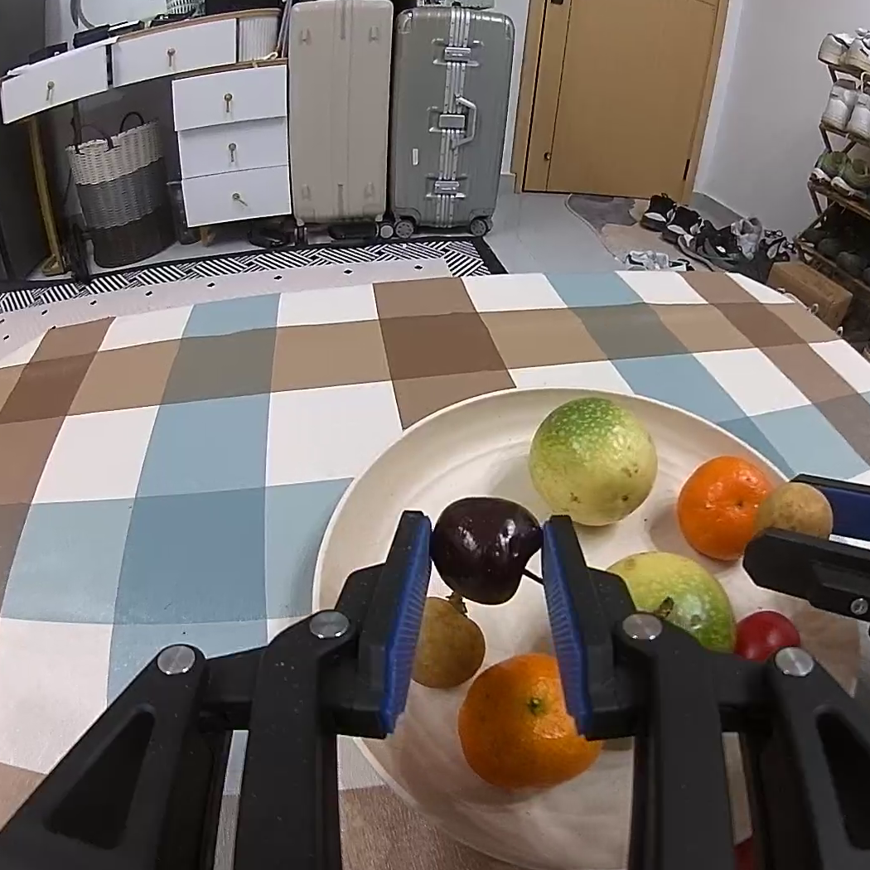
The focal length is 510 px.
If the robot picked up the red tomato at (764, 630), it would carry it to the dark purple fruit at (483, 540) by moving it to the left in the frame.
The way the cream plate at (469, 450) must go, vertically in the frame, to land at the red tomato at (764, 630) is down.
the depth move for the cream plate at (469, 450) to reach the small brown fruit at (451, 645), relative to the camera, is closer
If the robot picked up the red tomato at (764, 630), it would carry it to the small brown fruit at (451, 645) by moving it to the left in the frame.
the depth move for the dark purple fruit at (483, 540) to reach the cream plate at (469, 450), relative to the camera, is farther
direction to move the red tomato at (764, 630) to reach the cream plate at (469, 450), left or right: left
